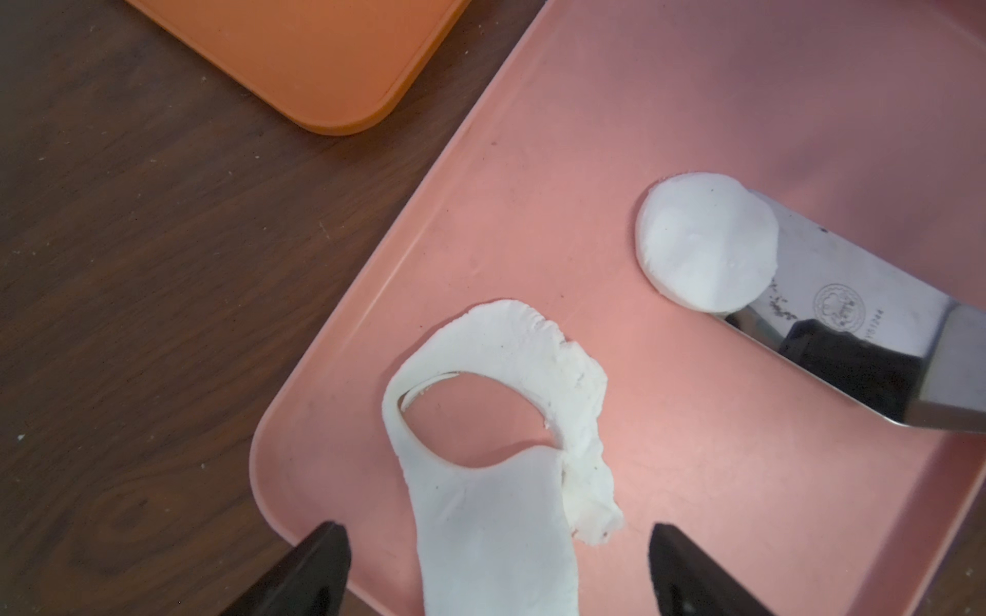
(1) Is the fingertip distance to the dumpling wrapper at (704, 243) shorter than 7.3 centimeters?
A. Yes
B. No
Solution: B
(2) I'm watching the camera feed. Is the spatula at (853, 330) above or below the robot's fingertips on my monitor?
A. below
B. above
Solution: B
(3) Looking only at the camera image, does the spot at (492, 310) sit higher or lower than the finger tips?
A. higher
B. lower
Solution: A
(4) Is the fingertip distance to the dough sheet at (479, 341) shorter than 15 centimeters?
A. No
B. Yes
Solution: B
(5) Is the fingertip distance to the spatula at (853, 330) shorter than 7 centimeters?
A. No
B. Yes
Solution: A
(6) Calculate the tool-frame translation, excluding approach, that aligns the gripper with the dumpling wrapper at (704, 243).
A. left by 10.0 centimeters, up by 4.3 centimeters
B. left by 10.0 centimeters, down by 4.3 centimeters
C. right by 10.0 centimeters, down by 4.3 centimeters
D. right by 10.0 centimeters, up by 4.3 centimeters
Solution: D
